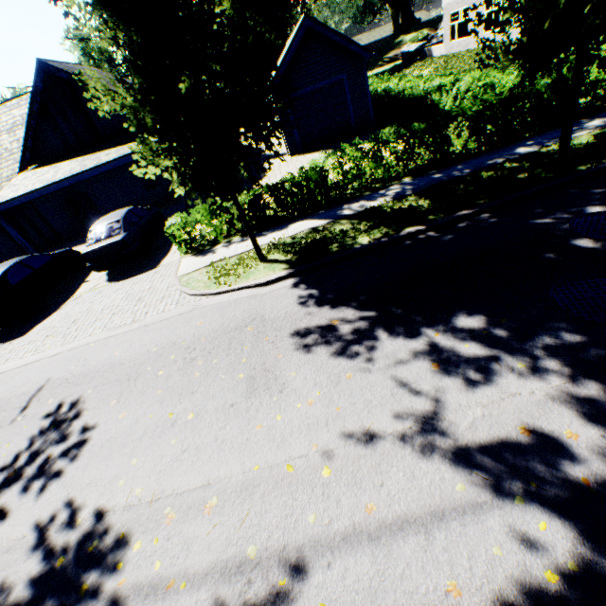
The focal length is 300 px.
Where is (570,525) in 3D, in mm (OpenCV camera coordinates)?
(2302, 1911, 2607)

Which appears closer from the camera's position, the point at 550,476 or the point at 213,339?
the point at 550,476

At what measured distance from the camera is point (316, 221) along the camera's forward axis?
9.27 metres

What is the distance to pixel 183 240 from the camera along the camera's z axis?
33.9ft

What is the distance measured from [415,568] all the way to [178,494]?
2864 millimetres

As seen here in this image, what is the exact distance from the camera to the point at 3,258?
1964 cm

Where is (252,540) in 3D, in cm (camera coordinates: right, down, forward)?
(-54, 255, 325)

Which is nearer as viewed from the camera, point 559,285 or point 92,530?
point 92,530

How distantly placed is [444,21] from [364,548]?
1517 inches

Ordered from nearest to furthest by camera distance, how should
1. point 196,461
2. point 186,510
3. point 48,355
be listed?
point 186,510 → point 196,461 → point 48,355

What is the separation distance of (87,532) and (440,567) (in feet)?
13.7

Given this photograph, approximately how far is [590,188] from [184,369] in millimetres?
9165

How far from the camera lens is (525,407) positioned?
3447 mm

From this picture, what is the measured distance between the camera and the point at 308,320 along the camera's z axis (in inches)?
231

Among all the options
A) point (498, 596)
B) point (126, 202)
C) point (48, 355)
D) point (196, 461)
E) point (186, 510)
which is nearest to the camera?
point (498, 596)

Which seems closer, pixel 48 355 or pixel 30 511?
pixel 30 511

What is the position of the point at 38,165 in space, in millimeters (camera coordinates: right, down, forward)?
(-14685, -7644, 16812)

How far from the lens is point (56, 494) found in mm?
4461

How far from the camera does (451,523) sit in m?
2.86

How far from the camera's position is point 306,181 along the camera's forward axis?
9672 millimetres

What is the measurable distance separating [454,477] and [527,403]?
125cm

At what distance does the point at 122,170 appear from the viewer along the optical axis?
1758cm

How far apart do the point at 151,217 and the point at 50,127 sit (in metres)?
9.34
